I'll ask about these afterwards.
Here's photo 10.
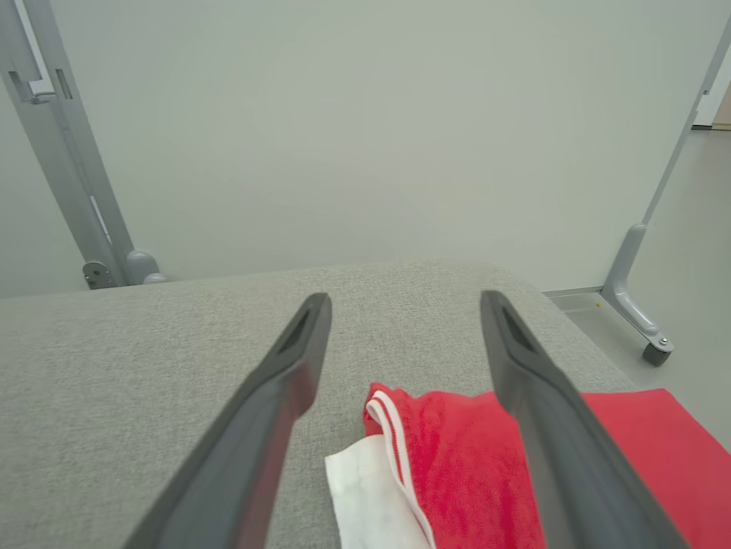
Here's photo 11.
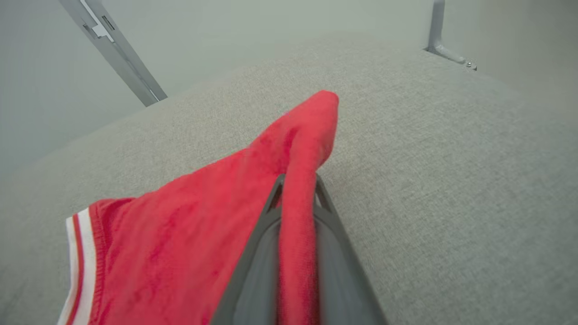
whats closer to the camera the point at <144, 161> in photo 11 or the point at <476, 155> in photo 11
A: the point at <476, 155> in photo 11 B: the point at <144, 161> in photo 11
A
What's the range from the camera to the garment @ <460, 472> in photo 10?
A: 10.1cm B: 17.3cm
B
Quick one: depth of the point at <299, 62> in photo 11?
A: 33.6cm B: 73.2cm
A
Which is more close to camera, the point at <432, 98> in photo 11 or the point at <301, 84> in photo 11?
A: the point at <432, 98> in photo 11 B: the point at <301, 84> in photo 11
A
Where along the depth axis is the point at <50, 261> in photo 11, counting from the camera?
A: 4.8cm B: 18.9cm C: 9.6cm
B
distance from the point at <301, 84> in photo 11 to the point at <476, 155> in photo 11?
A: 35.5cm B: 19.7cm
B
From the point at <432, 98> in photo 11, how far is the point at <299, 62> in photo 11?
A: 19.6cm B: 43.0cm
A
